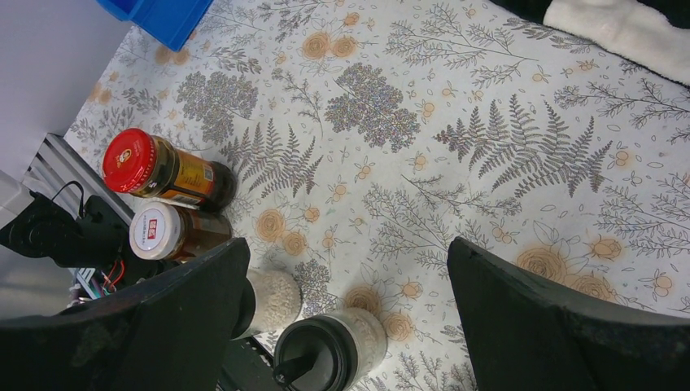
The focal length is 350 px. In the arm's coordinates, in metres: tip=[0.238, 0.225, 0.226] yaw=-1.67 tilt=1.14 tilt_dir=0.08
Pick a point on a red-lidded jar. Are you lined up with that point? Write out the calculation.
Red-lidded jar: at (151, 167)
Going straight down, the gripper lands at: (430, 265)
Error right in the picture ≈ -0.238 m
Error up in the picture ≈ 0.091 m
Picture right, in the arm's axes = (cos(yaw), sin(yaw)) = (cos(-1.67), sin(-1.67)) = (-0.099, -0.995)
Picture up, in the arm's axes = (-sin(yaw), cos(yaw)) = (0.995, -0.099)
Move = error right * picture right + error up * picture up = -0.238 * (-0.099, -0.995) + 0.091 * (0.995, -0.099) = (0.114, 0.228) m
Goal = tip + move = (0.238, 0.225) + (0.114, 0.228) = (0.352, 0.453) m
Distance to move = sqrt(0.114^2 + 0.228^2) = 0.255 m
Lined up (within 0.02 m)? 0.255 >= 0.02, so no
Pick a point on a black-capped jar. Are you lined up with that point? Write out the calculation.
Black-capped jar: at (329, 354)
Going straight down, the gripper lands at: (430, 265)
Error right in the picture ≈ -0.059 m
Error up in the picture ≈ -0.068 m
Picture right, in the arm's axes = (cos(yaw), sin(yaw)) = (cos(-1.67), sin(-1.67)) = (-0.099, -0.995)
Picture up, in the arm's axes = (-sin(yaw), cos(yaw)) = (0.995, -0.099)
Move = error right * picture right + error up * picture up = -0.059 * (-0.099, -0.995) + (-0.068) * (0.995, -0.099) = (-0.062, 0.065) m
Goal = tip + move = (0.238, 0.225) + (-0.062, 0.065) = (0.176, 0.290) m
Distance to move = sqrt((-0.062)^2 + 0.065^2) = 0.090 m
Lined up (within 0.02 m)? 0.090 >= 0.02, so no
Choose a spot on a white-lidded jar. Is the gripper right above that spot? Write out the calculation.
White-lidded jar: at (163, 231)
Going straight down, the gripper lands at: (430, 265)
Error right in the picture ≈ -0.252 m
Error up in the picture ≈ 0.034 m
Picture right, in the arm's axes = (cos(yaw), sin(yaw)) = (cos(-1.67), sin(-1.67)) = (-0.099, -0.995)
Picture up, in the arm's axes = (-sin(yaw), cos(yaw)) = (0.995, -0.099)
Move = error right * picture right + error up * picture up = -0.252 * (-0.099, -0.995) + 0.034 * (0.995, -0.099) = (0.059, 0.247) m
Goal = tip + move = (0.238, 0.225) + (0.059, 0.247) = (0.297, 0.472) m
Distance to move = sqrt(0.059^2 + 0.247^2) = 0.254 m
Lined up (within 0.02 m)? 0.254 >= 0.02, so no
